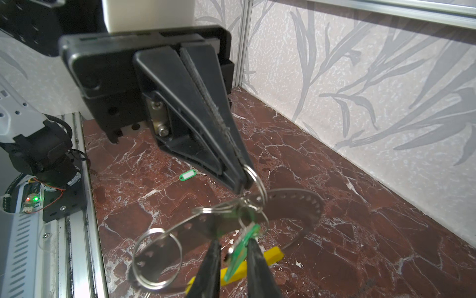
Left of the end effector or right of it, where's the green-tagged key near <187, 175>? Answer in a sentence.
Pretty sure it's left.

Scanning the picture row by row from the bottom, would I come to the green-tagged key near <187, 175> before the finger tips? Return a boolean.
False.

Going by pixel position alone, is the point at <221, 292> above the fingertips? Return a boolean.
False.

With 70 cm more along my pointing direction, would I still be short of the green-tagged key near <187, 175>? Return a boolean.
False

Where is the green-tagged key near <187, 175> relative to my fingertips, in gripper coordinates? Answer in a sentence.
You'd move 11.8 cm left, 17.9 cm down and 32.4 cm forward.

